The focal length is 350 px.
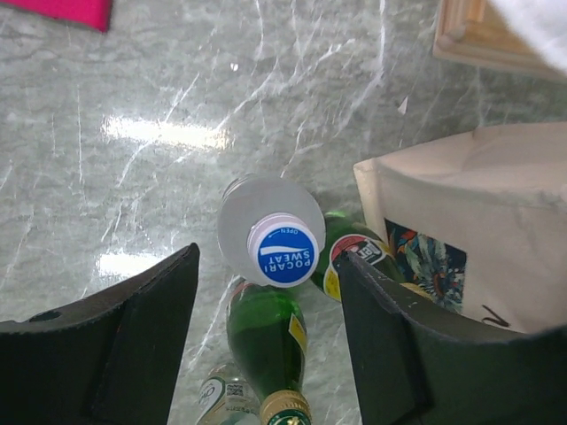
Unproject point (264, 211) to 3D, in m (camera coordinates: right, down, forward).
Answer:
(-0.009, -0.002, 0.179)

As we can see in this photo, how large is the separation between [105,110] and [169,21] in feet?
0.332

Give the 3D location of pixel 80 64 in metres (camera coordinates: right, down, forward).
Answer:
(-0.184, -0.137, 0.312)

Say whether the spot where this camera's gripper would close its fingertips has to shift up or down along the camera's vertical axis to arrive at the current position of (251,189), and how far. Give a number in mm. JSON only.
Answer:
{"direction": "up", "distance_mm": 32}

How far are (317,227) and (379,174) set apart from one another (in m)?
0.165

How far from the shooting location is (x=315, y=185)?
14.14 inches

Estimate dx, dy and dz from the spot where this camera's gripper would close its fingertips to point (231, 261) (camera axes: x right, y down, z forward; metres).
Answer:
(-0.022, 0.009, 0.045)

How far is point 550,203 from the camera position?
0.144 meters

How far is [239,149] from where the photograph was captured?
34.3 cm

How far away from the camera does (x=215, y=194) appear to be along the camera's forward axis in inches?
13.60

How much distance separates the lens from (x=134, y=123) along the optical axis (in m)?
0.326

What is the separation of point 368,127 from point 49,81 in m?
0.305

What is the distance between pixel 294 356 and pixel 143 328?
0.543 feet

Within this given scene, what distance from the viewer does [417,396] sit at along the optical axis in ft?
0.213

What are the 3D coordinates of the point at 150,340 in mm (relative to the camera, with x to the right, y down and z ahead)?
(-37, 35, 97)

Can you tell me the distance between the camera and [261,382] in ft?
0.707

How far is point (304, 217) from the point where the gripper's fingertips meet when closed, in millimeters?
48

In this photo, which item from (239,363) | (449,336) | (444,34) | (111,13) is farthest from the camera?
(444,34)

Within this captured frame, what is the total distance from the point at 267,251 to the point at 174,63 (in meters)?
0.255

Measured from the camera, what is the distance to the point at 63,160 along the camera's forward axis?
1.053 ft

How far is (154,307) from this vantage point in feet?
0.327

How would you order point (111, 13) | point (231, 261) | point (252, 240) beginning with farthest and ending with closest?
point (111, 13)
point (231, 261)
point (252, 240)

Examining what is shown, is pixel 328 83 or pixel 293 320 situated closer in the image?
pixel 293 320

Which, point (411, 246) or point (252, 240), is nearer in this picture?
point (252, 240)

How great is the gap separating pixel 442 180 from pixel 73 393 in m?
0.226

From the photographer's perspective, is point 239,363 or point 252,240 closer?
point 252,240

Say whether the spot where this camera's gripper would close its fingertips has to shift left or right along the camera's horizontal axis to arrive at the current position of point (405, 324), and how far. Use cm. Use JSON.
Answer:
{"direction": "right", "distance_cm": 3.2}
